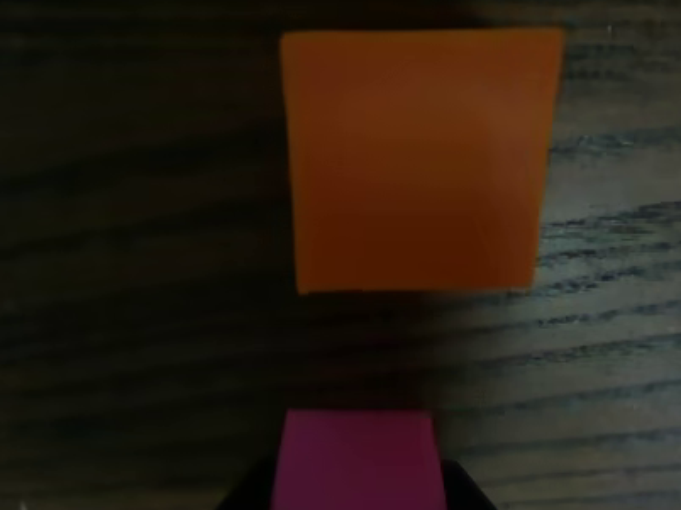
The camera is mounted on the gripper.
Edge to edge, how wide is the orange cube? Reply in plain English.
Edge to edge, the orange cube spans 25 mm.
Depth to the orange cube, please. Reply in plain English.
The orange cube appears at a camera distance of 52 mm.
